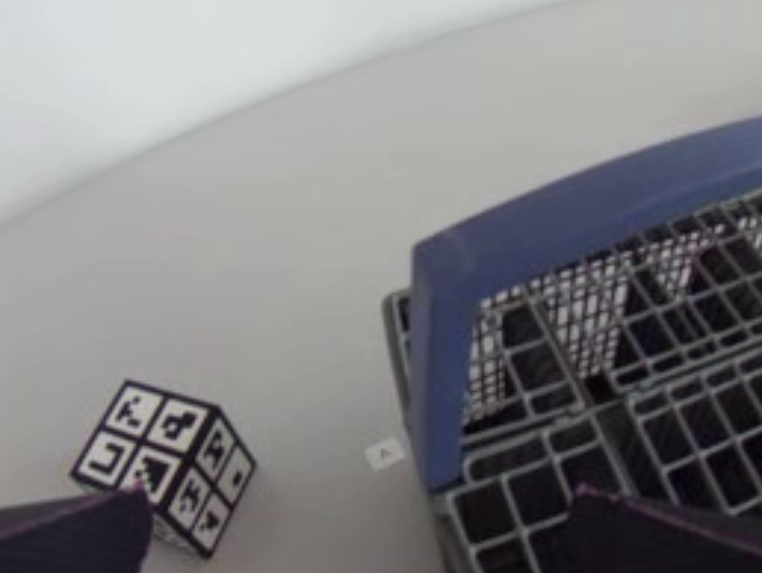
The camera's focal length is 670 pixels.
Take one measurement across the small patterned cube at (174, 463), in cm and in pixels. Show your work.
Physical size: about 8.1 cm
Edge pixels: (100, 419), (237, 501)
Apparent size = sqrt((237 - 100)^2 + (501 - 419)^2) = 160 px
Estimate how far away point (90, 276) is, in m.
0.482
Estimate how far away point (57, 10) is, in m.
0.458
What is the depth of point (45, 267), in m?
0.502
